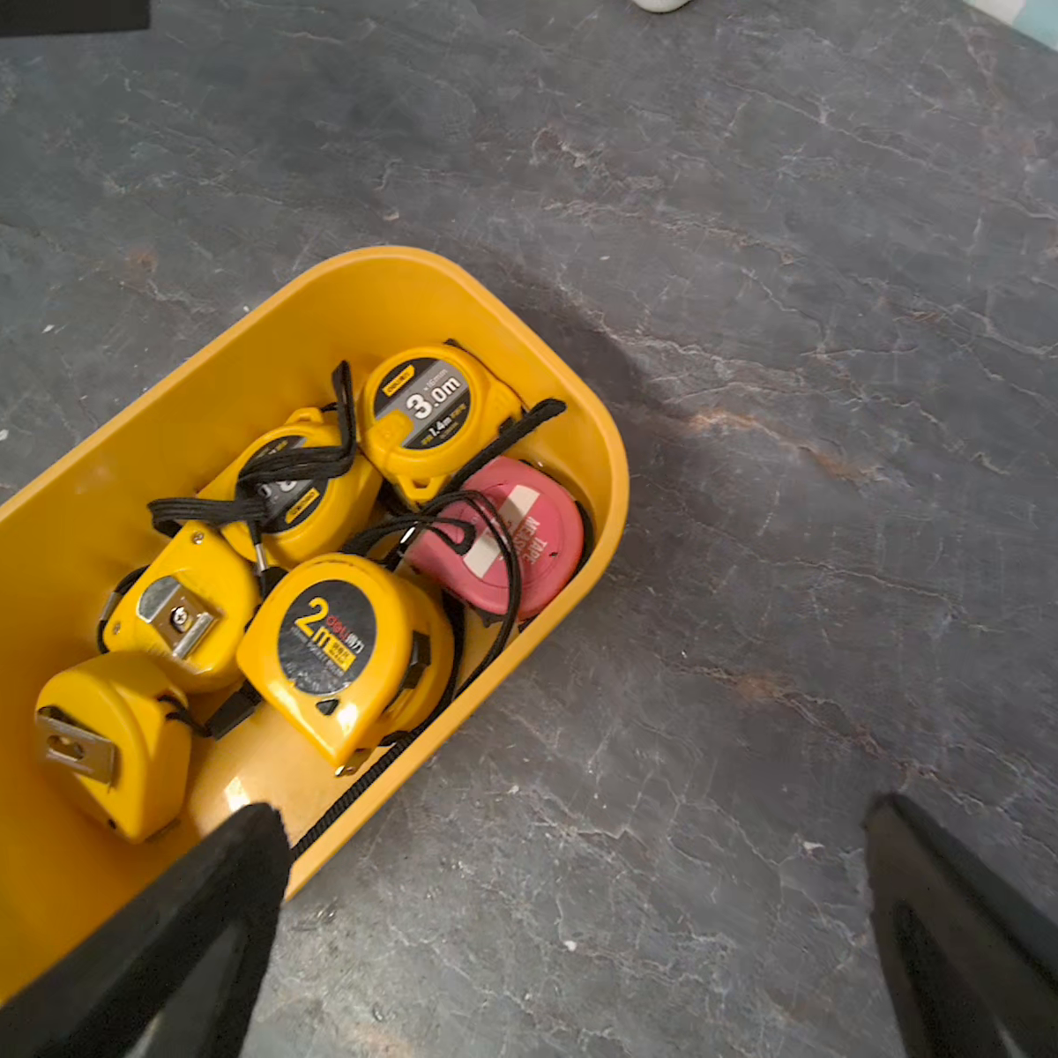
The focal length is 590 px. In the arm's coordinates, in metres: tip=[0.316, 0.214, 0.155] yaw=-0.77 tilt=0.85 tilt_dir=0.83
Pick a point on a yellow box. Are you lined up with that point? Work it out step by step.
Yellow box: pixel (20, 872)
Where the gripper would land if lowered straight down: (585, 803)
Error right in the picture ~ -0.181 m
Error up in the picture ~ -0.019 m
Picture right, in the arm's axes = (cos(yaw), sin(yaw)) = (cos(-0.77), sin(-0.77)) = (0.718, -0.696)
Picture up, in the arm's axes = (-sin(yaw), cos(yaw)) = (0.696, 0.718)
Move = error right * picture right + error up * picture up = -0.181 * (0.718, -0.696) + (-0.019) * (0.696, 0.718) = (-0.143, 0.112) m
Target = tip + move = (0.316, 0.214) + (-0.143, 0.112) = (0.173, 0.326) m
Length of the move = sqrt((-0.143)**2 + 0.112**2) = 0.182 m
Lined up (within 0.02 m)? 0.182 >= 0.02, so no
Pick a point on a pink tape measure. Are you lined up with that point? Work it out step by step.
Pink tape measure: pixel (532, 501)
Where the gripper would land if lowered straight down: (585, 803)
Error right in the picture ~ -0.022 m
Error up in the picture ~ 0.106 m
Picture right, in the arm's axes = (cos(yaw), sin(yaw)) = (cos(-0.77), sin(-0.77)) = (0.718, -0.696)
Picture up, in the arm's axes = (-sin(yaw), cos(yaw)) = (0.696, 0.718)
Move = error right * picture right + error up * picture up = -0.022 * (0.718, -0.696) + 0.106 * (0.696, 0.718) = (0.058, 0.091) m
Target = tip + move = (0.316, 0.214) + (0.058, 0.091) = (0.374, 0.305) m
Length of the move = sqrt(0.058**2 + 0.091**2) = 0.108 m
Lined up (within 0.02 m)? 0.108 >= 0.02, so no
